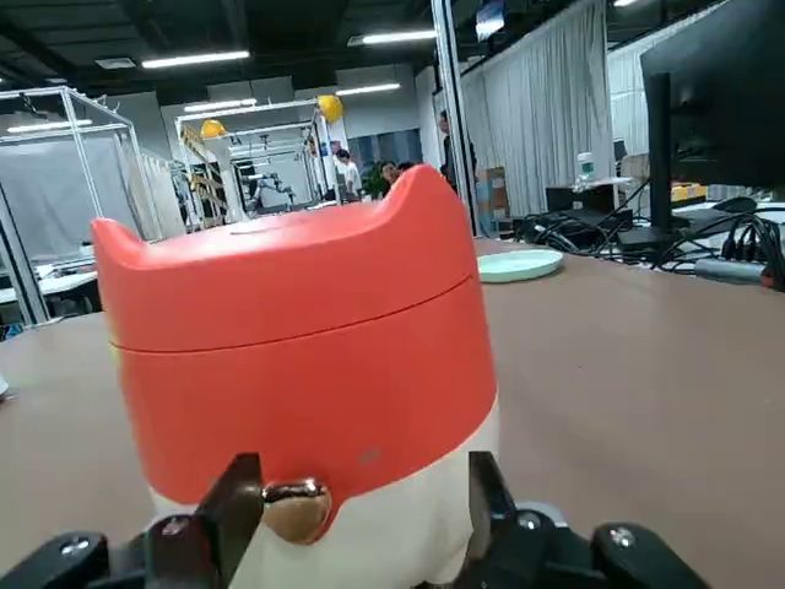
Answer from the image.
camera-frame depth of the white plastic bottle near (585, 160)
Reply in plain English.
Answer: Roughly 1351 mm.
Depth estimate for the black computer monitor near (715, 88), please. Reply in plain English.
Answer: 860 mm from the camera.
